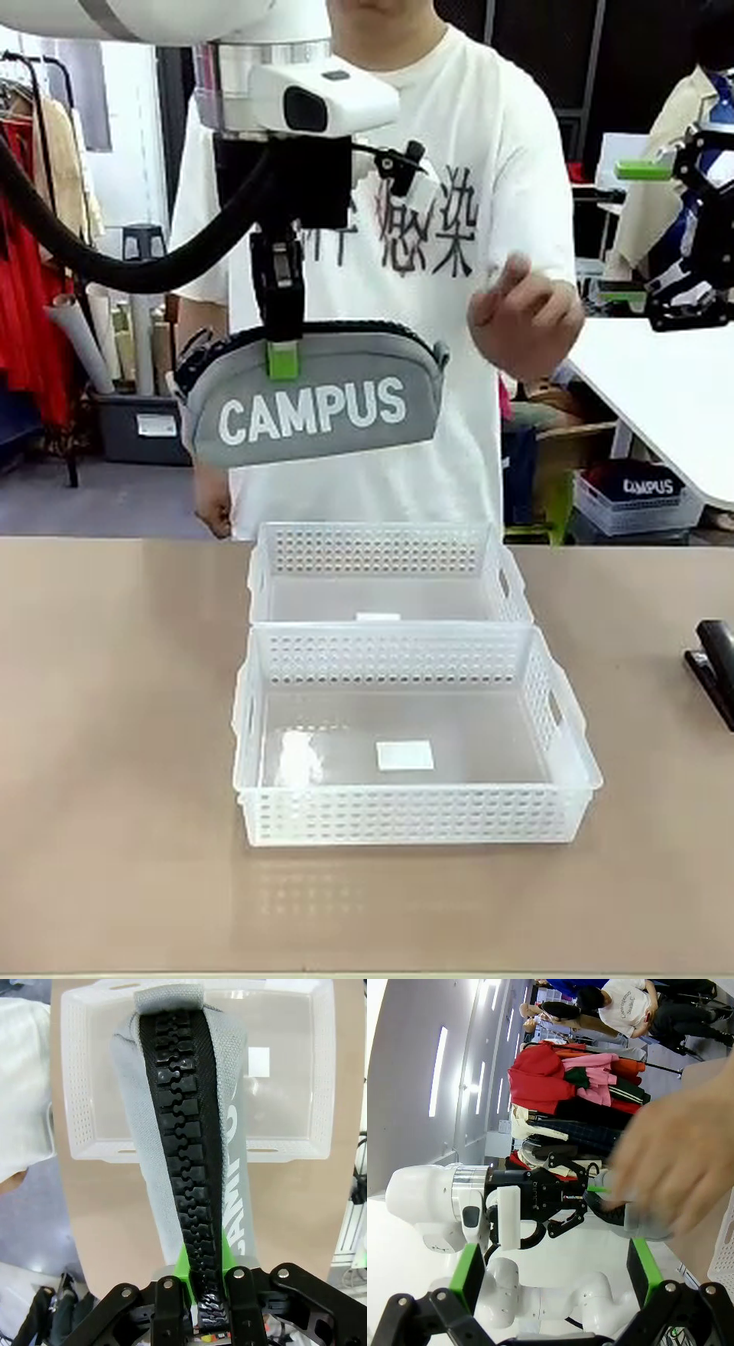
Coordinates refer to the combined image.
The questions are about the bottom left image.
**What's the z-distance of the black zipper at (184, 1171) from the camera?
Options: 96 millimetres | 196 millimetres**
96 millimetres

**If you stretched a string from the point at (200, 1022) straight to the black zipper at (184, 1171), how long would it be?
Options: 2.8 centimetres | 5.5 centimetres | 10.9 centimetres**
5.5 centimetres

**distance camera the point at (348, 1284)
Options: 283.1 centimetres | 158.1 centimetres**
158.1 centimetres

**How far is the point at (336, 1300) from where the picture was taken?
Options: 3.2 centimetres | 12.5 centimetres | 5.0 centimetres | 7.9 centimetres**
7.9 centimetres

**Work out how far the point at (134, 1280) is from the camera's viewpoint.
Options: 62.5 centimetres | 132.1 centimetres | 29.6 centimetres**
62.5 centimetres

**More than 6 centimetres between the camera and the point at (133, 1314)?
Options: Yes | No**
Yes

